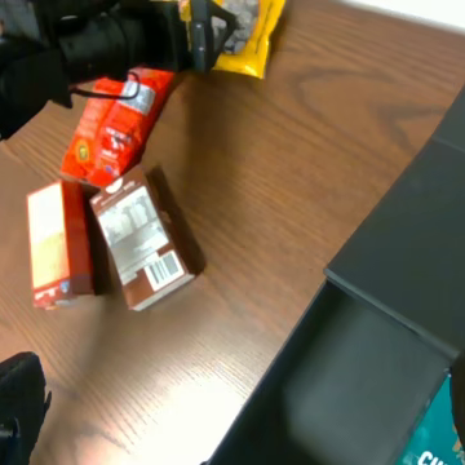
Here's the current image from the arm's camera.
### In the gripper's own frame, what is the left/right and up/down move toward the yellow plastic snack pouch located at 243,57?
It's 0.1 centimeters left and 5.3 centimeters up in the gripper's frame.

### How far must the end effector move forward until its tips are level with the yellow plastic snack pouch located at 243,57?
Around 43.6 centimeters to go.

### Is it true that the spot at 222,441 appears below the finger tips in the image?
Yes.

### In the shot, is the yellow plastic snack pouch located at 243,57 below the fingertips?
No.

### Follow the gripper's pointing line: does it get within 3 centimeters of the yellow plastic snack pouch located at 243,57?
No.

